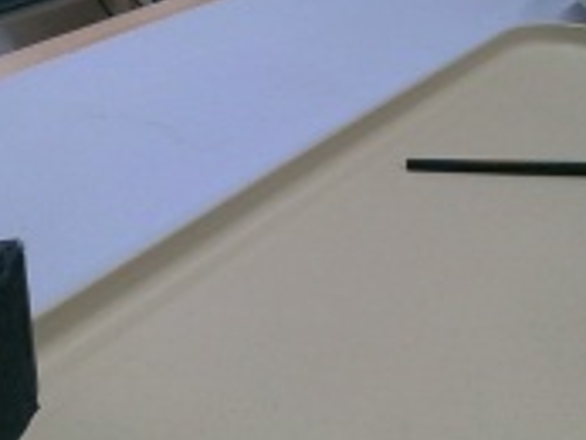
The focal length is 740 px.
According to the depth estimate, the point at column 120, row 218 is 29 cm from the camera.
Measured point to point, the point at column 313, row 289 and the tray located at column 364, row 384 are 5 cm apart.
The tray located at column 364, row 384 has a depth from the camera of 21 cm.
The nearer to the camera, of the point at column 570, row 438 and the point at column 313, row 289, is the point at column 570, row 438.
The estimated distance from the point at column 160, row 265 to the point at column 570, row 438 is 14 cm.
